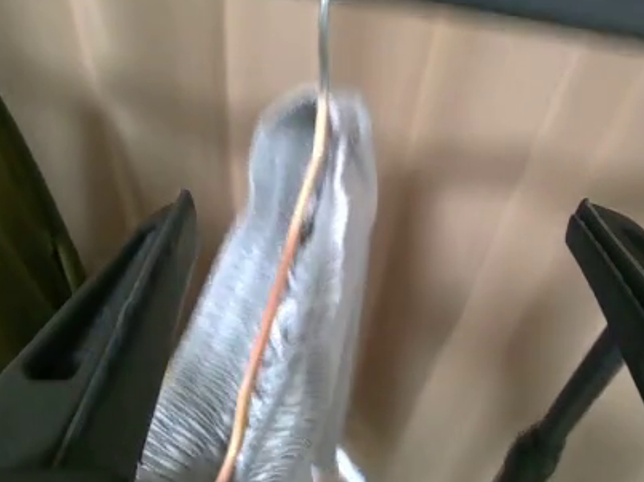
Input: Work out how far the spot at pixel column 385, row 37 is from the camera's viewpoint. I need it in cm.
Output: 39.7 centimeters.
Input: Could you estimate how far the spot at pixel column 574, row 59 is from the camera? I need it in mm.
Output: 393 millimeters.
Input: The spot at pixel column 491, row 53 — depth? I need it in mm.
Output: 397 millimeters.
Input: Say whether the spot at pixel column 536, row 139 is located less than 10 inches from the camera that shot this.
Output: Nope.
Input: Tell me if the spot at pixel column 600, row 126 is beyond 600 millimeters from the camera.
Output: Nope.
